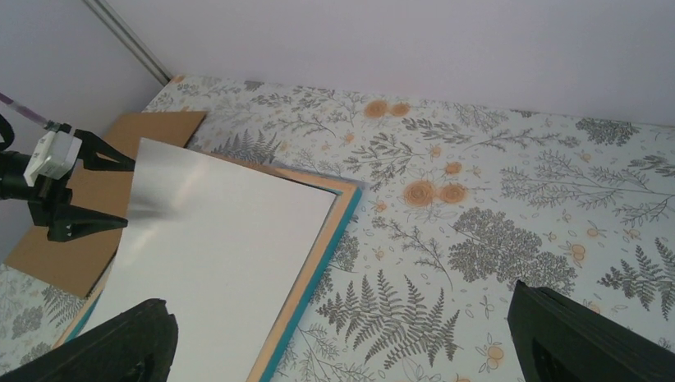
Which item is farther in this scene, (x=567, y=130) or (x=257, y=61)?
(x=257, y=61)

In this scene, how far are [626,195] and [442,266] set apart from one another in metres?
0.201

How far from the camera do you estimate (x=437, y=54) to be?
46.1cm

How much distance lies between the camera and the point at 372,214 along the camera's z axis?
0.458 m

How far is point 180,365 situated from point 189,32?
616 millimetres

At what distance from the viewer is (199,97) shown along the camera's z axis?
78.8 cm

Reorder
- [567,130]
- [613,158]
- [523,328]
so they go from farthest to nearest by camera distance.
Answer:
1. [567,130]
2. [613,158]
3. [523,328]

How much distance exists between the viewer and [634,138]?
0.393 m

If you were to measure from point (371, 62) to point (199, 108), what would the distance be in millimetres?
419

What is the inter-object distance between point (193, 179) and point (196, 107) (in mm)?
296

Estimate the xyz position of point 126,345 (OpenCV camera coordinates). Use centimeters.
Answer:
(-4.4, 3.2, 7.3)

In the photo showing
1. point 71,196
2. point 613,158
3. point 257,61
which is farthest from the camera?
point 257,61

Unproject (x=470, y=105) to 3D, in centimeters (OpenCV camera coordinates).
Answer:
(18.8, -12.1, 50.1)

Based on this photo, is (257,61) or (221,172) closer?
(221,172)

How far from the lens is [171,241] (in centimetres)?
51.9

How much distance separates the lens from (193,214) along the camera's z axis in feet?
1.725

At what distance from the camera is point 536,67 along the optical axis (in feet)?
1.337

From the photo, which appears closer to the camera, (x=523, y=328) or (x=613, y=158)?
(x=523, y=328)

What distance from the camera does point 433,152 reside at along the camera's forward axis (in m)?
0.478

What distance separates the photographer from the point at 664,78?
35.1 centimetres

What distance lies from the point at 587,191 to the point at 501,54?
0.183 m

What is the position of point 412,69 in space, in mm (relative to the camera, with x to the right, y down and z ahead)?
(107, -173, 503)

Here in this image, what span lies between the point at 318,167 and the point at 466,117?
22.5 centimetres
